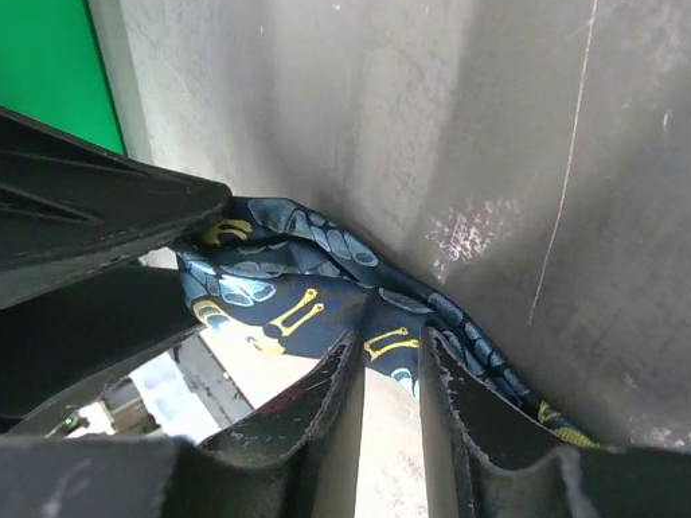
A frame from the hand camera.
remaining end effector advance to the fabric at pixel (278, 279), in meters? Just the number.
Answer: 0.010
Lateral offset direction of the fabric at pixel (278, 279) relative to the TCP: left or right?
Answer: left
